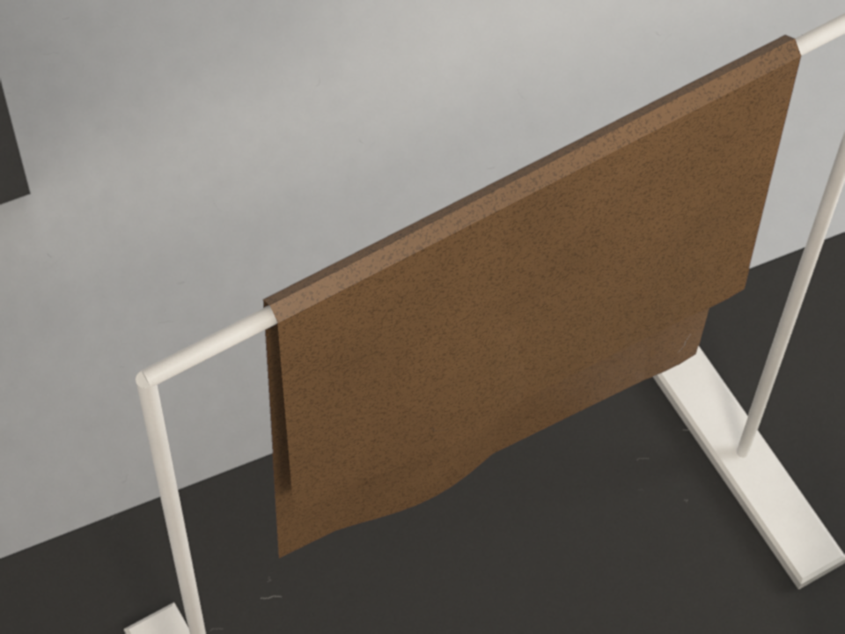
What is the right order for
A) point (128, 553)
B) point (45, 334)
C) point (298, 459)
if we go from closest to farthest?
point (298, 459)
point (128, 553)
point (45, 334)

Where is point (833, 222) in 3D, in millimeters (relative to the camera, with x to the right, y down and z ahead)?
(358, -82, 2120)

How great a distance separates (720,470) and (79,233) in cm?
89.6

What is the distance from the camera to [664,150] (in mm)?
929

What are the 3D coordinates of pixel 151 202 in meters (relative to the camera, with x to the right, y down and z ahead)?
(-0.235, -0.100, 2.117)

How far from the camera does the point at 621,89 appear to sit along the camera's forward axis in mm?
2175

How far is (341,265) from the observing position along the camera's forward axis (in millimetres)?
880

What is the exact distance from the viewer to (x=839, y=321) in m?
1.399

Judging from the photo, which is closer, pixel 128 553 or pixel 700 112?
pixel 700 112

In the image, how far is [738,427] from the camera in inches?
53.39

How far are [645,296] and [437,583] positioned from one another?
1.112 ft

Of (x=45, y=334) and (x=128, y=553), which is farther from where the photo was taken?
(x=45, y=334)

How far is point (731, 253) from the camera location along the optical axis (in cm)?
104.8

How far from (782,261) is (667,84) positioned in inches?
30.79

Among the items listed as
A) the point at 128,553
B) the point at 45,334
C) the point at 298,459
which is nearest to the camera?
the point at 298,459

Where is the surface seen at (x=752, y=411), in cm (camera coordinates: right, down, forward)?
(17.5, 5.0, 129.6)

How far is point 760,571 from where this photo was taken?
4.368 feet

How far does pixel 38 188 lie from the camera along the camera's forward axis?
83.51 inches

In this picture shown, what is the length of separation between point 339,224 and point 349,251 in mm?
28

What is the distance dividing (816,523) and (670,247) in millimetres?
371

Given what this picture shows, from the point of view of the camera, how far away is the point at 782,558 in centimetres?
132.5

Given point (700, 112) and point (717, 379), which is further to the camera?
point (717, 379)

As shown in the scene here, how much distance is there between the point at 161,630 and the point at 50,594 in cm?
6.8
